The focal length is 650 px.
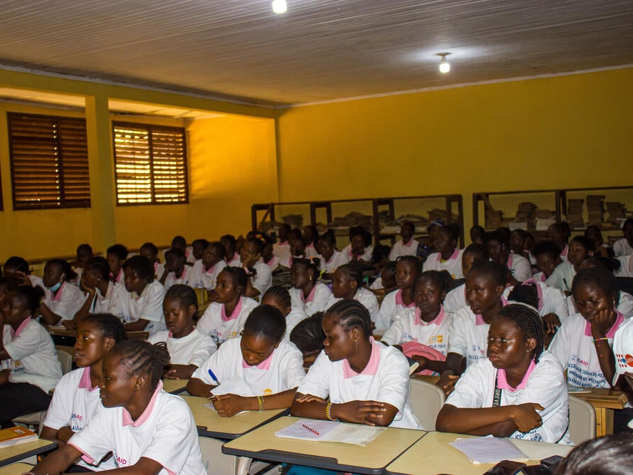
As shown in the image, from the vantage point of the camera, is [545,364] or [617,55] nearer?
[545,364]

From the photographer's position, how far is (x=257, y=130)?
1139 cm

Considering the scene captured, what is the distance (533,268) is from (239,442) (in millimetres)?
5278

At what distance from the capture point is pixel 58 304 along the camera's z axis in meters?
6.09

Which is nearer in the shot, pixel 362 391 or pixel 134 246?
pixel 362 391

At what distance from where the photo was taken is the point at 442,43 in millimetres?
6857

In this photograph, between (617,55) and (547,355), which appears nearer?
(547,355)

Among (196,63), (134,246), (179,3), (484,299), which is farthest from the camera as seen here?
(134,246)

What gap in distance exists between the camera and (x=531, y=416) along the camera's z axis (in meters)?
2.40

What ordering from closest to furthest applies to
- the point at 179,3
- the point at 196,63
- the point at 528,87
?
1. the point at 179,3
2. the point at 196,63
3. the point at 528,87

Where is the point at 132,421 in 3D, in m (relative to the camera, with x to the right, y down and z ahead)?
(-0.69, 0.69, 2.43)

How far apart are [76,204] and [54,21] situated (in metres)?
5.12

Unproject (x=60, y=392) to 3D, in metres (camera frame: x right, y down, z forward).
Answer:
(-1.17, 0.71, 2.94)

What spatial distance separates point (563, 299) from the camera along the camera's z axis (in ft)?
15.3

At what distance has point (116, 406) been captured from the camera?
2397mm

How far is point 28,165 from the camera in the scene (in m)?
9.32

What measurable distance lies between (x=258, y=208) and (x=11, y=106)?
13.4 ft

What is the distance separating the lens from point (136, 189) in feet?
36.5

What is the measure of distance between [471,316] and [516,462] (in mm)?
1879

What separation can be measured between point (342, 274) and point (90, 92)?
464cm

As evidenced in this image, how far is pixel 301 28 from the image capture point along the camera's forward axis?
231 inches

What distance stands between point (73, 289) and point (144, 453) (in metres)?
4.27

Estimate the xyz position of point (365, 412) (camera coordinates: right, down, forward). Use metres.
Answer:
(0.20, 0.72, 2.66)
